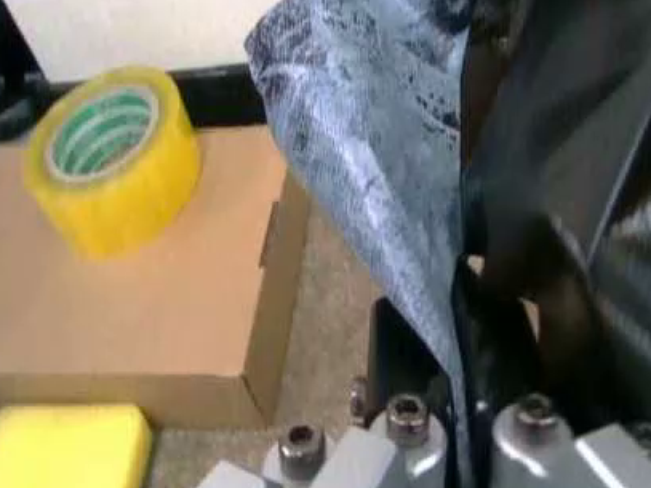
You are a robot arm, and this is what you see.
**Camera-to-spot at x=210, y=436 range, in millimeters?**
411 mm

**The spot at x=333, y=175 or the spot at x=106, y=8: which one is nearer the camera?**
the spot at x=333, y=175

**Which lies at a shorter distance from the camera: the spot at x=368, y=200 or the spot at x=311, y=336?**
the spot at x=368, y=200

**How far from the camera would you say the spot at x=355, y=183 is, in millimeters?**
124 mm

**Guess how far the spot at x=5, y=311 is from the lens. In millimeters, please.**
445 mm

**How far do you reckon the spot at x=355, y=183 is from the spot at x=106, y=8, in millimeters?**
513 mm

